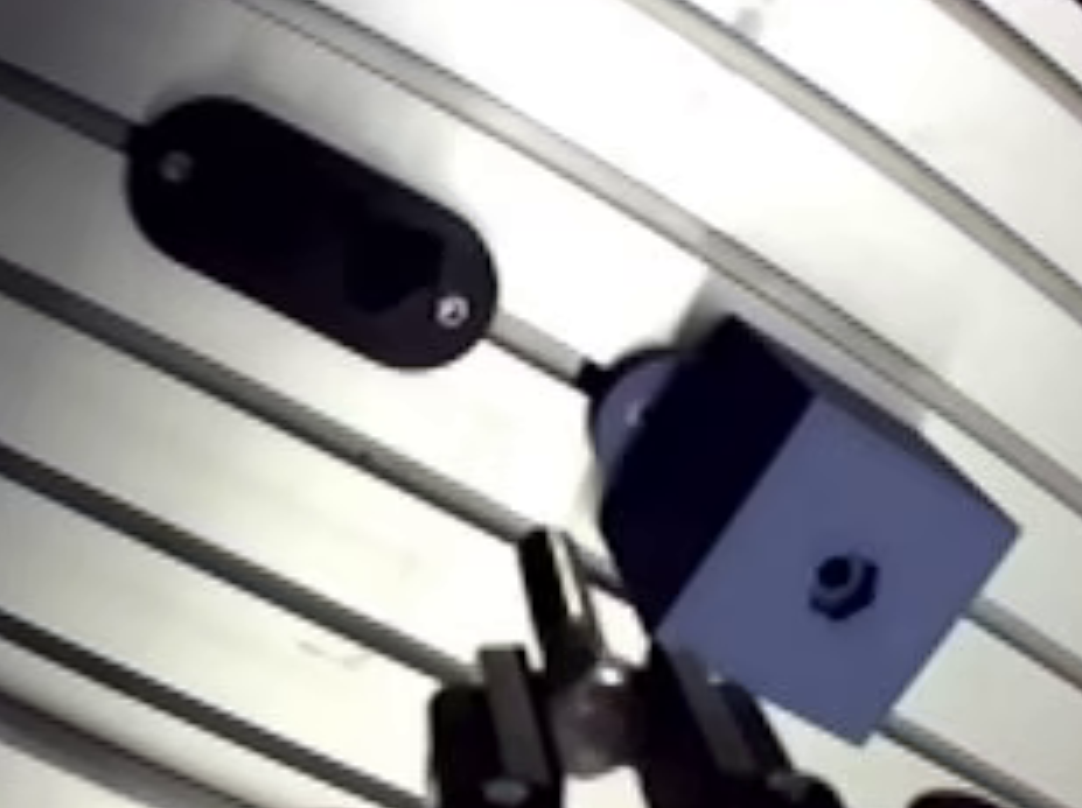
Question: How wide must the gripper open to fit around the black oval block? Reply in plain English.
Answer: To fit around the black oval block, the fingers should spread 1.8 inches.

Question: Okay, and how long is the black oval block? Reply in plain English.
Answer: The physical length of the black oval block comes to roughly 4.2 inches.

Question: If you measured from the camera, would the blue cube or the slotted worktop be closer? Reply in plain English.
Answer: Of the blue cube and the slotted worktop, nearest the camera position is the blue cube.

